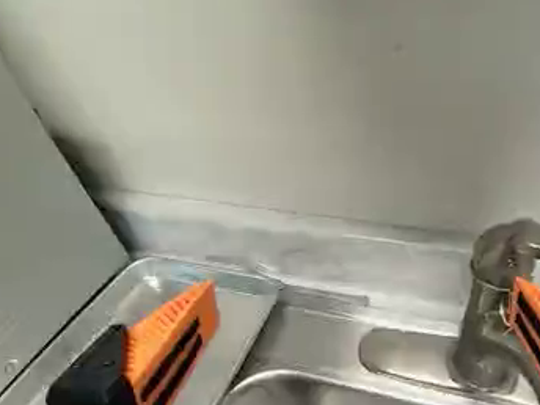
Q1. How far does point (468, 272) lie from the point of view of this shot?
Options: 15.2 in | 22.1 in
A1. 15.2 in

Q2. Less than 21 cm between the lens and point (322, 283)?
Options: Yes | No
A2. No

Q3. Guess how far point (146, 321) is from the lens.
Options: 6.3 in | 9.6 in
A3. 6.3 in

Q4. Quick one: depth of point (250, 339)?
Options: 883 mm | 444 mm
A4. 444 mm

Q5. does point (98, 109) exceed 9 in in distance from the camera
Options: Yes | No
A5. Yes

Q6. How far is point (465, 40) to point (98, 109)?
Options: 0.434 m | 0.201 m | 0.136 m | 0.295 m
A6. 0.434 m

